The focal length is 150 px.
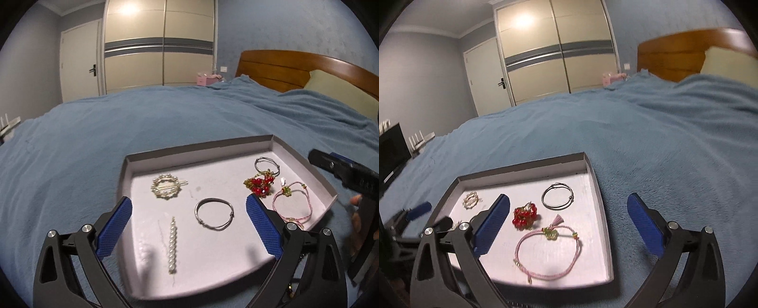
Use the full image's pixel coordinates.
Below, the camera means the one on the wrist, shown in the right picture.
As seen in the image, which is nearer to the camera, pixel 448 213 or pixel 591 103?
pixel 448 213

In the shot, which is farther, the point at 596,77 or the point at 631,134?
the point at 596,77

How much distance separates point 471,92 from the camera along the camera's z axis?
249.5 centimetres

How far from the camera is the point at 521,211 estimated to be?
18.1 centimetres

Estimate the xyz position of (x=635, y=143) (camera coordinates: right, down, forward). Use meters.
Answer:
(0.152, -0.026, 0.292)

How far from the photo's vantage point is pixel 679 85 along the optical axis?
545 mm

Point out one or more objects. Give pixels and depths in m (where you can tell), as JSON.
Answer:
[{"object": "blue bedspread", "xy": [675, 154], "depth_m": 0.224}, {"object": "shallow white tray", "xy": [596, 191], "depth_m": 0.170}, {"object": "pink cord bracelet", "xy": [548, 253]}, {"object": "pearl wreath clip", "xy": [471, 200], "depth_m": 0.238}]

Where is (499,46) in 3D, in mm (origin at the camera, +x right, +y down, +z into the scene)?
(-1341, -2195, 2092)

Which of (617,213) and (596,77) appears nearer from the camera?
(617,213)

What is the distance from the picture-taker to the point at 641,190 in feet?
0.604

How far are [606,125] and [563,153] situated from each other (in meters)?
0.160

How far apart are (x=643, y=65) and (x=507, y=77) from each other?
1.924 m

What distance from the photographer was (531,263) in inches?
5.15

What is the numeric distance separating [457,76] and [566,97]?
2.553 meters

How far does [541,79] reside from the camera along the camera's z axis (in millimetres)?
2021

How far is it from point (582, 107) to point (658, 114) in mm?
381

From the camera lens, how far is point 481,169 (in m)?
0.335

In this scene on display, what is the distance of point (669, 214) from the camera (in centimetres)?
14.0
